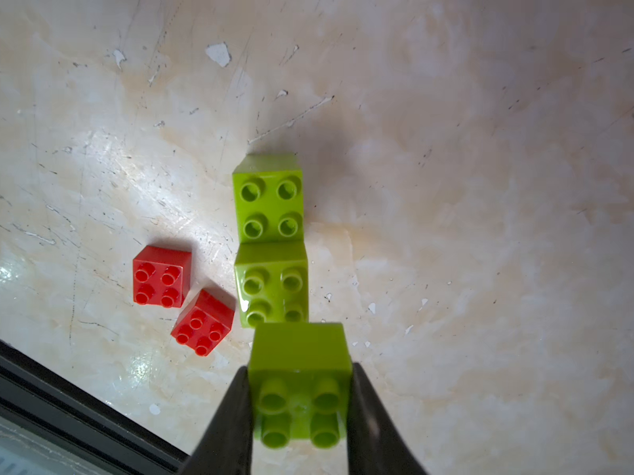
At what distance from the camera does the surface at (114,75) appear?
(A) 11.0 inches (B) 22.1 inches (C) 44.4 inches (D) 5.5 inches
D
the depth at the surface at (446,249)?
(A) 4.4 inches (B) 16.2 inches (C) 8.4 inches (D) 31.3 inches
C
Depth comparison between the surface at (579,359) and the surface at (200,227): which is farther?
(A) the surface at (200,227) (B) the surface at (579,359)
B
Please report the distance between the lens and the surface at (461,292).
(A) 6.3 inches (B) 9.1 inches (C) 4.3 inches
B
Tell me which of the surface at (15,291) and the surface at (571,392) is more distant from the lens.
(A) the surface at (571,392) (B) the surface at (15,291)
A
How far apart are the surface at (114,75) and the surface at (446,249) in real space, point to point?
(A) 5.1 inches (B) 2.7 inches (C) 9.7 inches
C
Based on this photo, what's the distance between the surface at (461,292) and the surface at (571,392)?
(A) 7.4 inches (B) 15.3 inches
A
